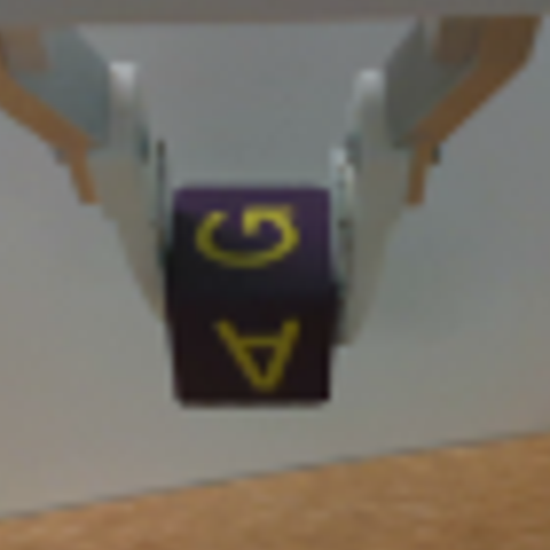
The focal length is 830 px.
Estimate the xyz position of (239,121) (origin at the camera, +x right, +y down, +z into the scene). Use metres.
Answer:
(-0.014, -0.063, 0.340)

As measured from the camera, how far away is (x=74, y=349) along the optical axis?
386mm

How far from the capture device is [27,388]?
39.8 centimetres

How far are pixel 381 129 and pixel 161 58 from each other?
20.2cm

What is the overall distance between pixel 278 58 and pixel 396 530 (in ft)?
0.741

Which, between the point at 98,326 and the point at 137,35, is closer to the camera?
the point at 137,35

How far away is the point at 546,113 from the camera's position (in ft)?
1.106

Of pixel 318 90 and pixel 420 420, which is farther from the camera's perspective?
pixel 420 420

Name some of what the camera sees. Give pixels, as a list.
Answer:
- purple block (255,286)

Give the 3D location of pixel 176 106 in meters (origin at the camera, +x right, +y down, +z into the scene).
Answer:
(-0.039, -0.068, 0.335)

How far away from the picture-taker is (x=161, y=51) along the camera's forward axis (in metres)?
0.323

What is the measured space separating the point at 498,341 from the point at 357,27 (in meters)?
0.167

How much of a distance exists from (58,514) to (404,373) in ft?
0.650

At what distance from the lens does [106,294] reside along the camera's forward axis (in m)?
0.371

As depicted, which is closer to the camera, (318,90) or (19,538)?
(318,90)

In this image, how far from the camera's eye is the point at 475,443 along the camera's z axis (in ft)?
1.402

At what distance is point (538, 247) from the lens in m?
0.370

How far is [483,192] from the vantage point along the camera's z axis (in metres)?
0.354
